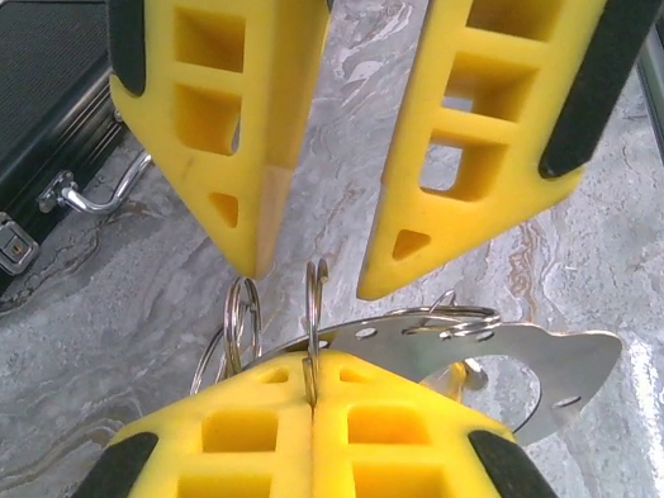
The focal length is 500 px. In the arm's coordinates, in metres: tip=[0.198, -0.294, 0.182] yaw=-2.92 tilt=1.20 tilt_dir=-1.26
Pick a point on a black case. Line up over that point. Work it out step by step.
Black case: at (8, 110)
Going straight down, the gripper lands: below the image
Offset right in the image ≈ -0.246 m
Offset up in the image ≈ 0.253 m
Image right, in the arm's axes = (cos(yaw), sin(yaw)) = (cos(-2.92), sin(-2.92)) = (-0.976, -0.220)
Image up, in the arm's axes = (-sin(yaw), cos(yaw)) = (0.220, -0.976)
Move = offset right · image right + offset up · image up = -0.246 · (-0.976, -0.220) + 0.253 · (0.220, -0.976) = (0.296, -0.193) m
Goal = tip + move = (0.198, -0.294) + (0.296, -0.193) = (0.494, -0.487) m
Length of the move = √(0.296² + (-0.193)²) = 0.353 m
Already lined up (within 0.02 m)? 0.353 ≥ 0.02, so no
